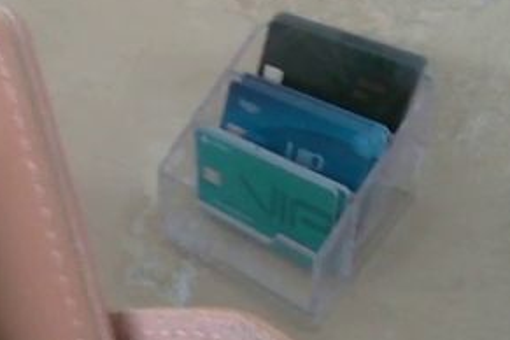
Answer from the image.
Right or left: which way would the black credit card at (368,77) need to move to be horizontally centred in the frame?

Left.

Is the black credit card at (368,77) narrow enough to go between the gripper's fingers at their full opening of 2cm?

No.

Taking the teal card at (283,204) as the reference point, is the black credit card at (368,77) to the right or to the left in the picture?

Right.

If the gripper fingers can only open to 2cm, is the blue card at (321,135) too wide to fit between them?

Yes.

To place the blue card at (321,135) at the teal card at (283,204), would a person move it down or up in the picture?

Down.

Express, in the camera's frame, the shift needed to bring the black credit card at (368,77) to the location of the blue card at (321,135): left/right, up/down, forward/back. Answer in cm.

2.2cm left / 2.7cm down / 0.3cm forward.

